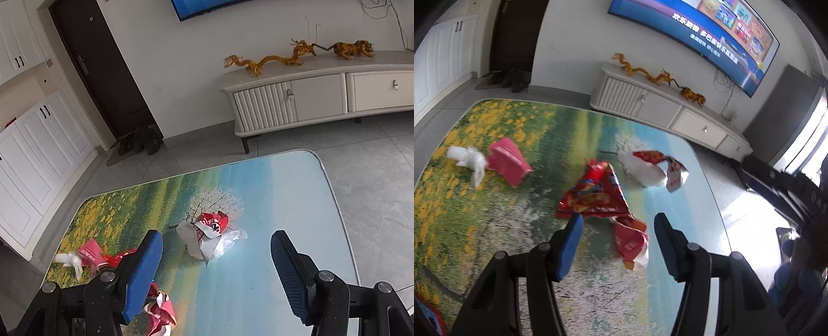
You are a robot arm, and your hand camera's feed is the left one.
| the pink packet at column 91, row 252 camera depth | 302 mm. |
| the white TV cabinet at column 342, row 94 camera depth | 877 mm. |
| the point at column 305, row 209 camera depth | 259 mm. |
